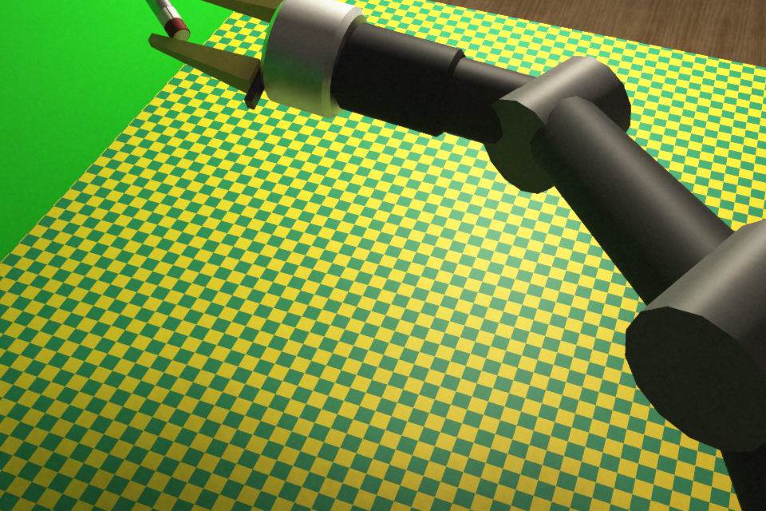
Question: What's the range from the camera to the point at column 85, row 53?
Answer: 30.3 inches

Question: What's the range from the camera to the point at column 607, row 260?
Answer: 29.1 inches

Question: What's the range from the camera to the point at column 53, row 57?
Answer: 28.8 inches

